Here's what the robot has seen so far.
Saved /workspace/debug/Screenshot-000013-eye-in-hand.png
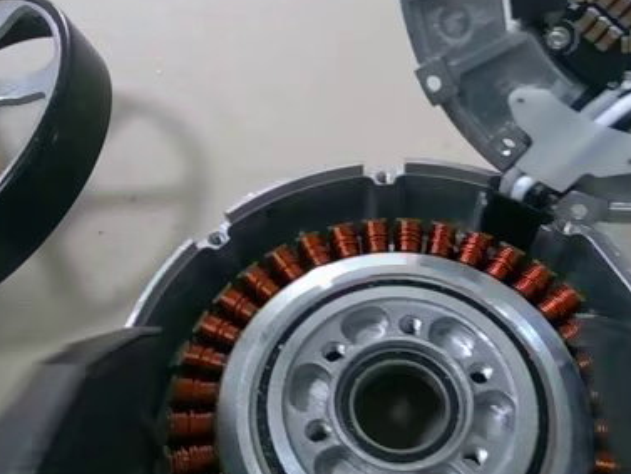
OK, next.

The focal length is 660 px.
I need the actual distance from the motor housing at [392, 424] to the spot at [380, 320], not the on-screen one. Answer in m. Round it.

about 0.02m

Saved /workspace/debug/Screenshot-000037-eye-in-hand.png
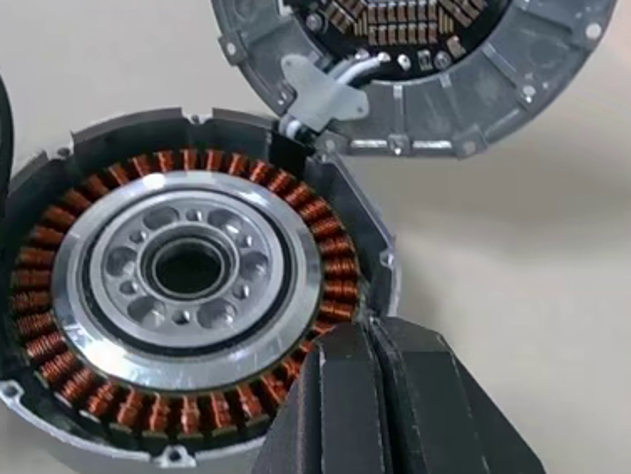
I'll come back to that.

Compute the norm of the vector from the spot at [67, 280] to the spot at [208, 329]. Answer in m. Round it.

about 0.03m

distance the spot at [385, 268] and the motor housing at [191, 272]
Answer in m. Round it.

about 0.04m

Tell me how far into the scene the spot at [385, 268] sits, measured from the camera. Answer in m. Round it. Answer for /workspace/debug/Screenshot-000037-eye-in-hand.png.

about 0.14m

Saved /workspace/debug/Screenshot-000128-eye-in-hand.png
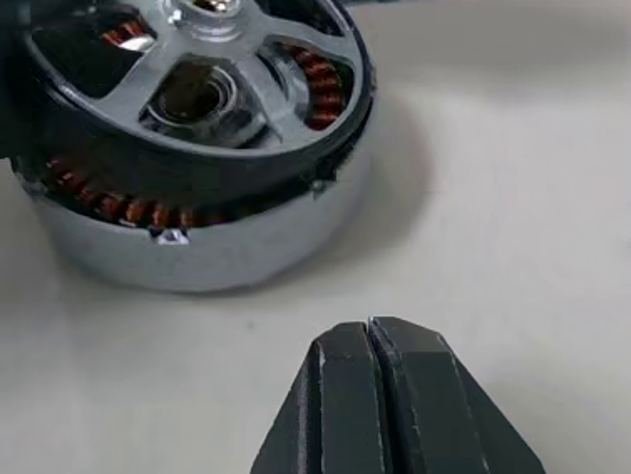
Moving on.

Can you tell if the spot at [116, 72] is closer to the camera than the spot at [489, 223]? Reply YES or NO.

YES

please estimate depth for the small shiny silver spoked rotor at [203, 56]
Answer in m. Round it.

about 0.14m

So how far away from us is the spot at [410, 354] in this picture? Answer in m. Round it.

about 0.08m

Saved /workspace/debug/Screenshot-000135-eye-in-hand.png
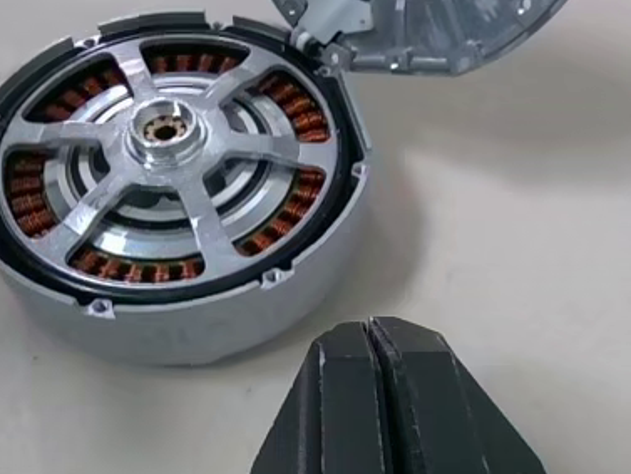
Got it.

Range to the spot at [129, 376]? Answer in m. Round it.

about 0.14m

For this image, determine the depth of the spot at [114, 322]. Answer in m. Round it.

about 0.13m

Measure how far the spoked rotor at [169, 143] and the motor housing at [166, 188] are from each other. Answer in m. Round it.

about 0.01m

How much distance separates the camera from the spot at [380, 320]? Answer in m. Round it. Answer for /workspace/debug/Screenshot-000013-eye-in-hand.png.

about 0.11m

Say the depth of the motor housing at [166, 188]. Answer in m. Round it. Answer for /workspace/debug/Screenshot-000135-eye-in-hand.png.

about 0.14m

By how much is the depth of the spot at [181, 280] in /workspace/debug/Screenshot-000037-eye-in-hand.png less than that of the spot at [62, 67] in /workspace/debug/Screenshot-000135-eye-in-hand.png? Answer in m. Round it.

0.02m

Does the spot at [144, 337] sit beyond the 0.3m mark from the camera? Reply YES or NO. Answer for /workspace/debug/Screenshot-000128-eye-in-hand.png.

NO

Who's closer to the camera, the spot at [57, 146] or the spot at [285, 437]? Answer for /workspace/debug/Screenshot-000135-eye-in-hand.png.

the spot at [285, 437]

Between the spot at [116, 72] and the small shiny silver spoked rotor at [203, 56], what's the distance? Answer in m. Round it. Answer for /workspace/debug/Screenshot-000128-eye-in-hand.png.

about 0.02m

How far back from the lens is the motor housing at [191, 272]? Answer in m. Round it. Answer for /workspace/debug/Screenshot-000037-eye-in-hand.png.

about 0.14m

